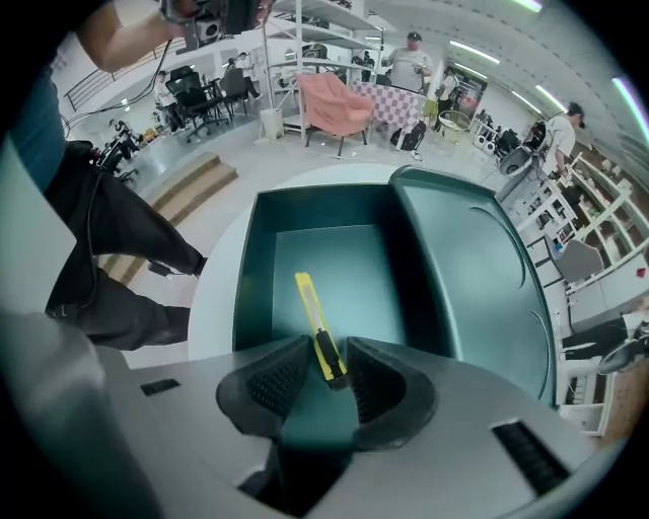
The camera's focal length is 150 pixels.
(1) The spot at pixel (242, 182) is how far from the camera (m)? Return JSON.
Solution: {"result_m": 1.414}
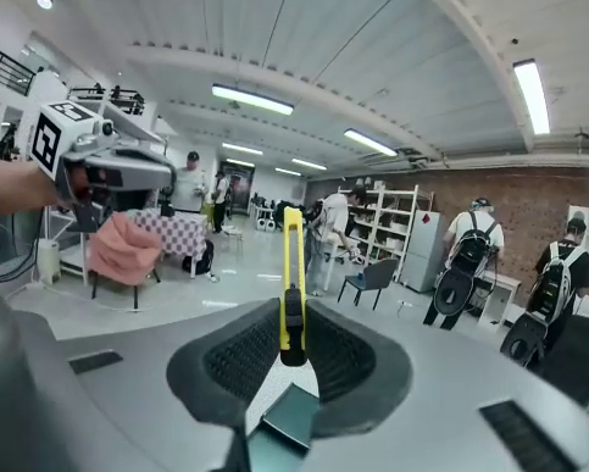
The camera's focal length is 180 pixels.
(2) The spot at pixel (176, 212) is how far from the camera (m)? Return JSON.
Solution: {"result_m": 2.588}
